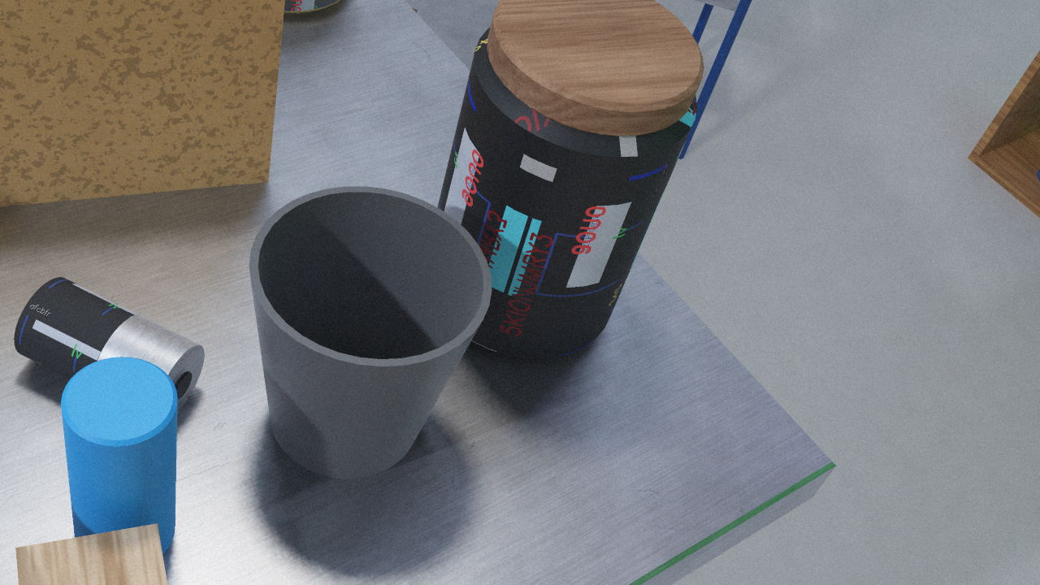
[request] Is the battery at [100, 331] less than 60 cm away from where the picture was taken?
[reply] Yes.
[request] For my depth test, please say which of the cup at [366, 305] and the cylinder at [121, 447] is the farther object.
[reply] The farther one is the cup.
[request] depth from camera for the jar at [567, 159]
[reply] Maybe 42.1 cm.
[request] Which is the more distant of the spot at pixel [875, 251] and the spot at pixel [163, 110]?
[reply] The spot at pixel [875, 251] is further.
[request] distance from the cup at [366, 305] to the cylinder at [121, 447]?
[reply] Around 13.7 cm, point to point.
